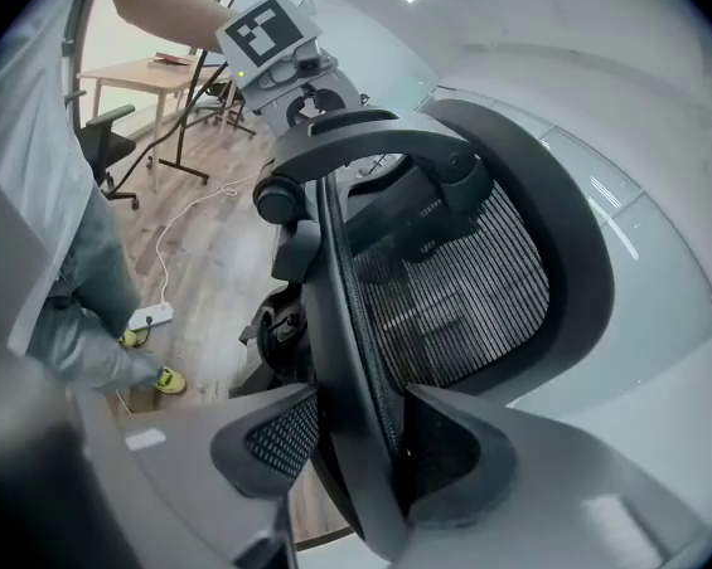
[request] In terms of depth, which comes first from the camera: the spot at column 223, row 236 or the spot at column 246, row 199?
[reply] The spot at column 223, row 236
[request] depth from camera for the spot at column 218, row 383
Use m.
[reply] 0.859 m
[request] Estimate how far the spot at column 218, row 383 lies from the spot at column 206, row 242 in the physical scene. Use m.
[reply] 0.989 m
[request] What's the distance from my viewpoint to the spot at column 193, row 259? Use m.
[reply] 1.103 m
